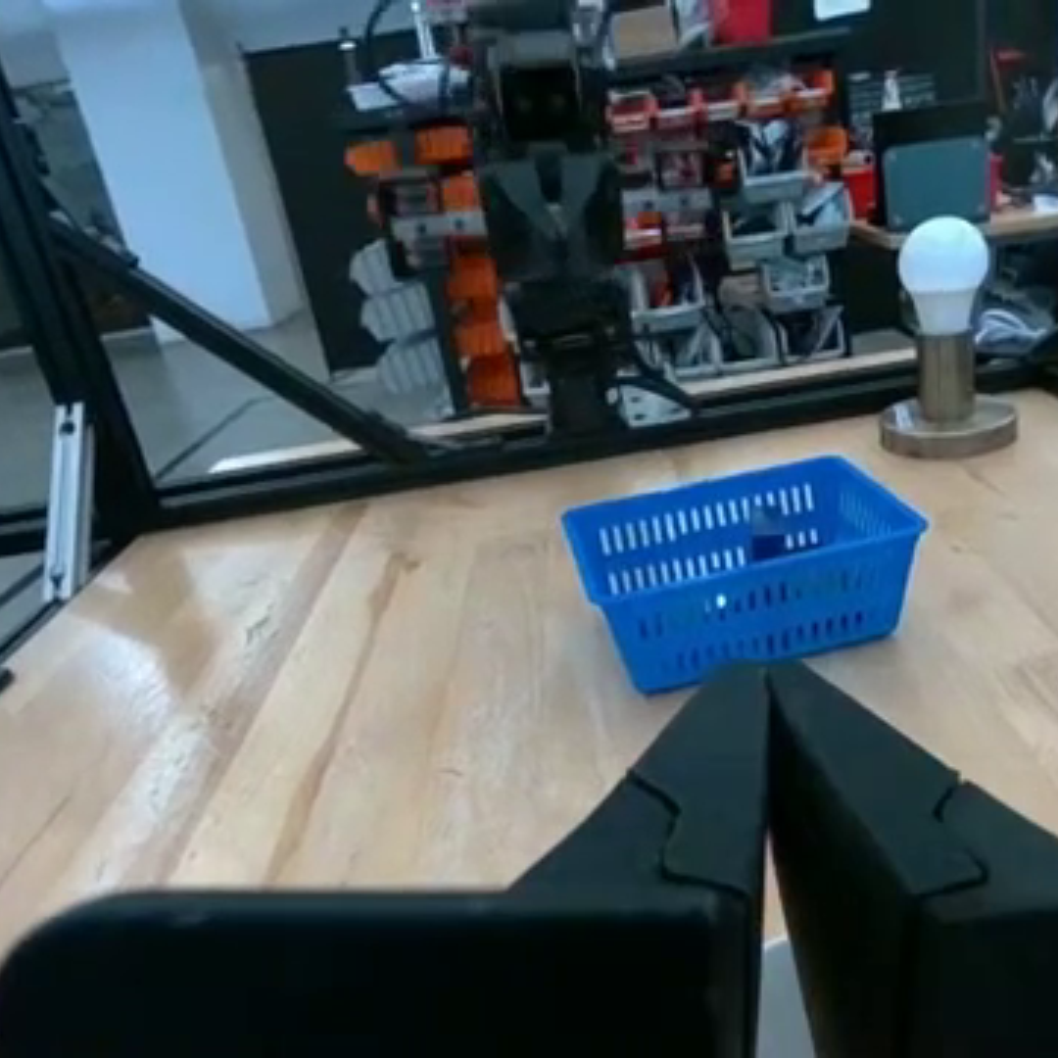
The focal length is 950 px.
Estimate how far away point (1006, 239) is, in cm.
224.5
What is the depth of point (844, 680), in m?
0.42
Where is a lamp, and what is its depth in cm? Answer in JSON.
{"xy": [950, 424], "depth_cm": 66.3}
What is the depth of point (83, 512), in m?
0.67
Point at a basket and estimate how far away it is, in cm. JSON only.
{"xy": [709, 603], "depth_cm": 41.6}
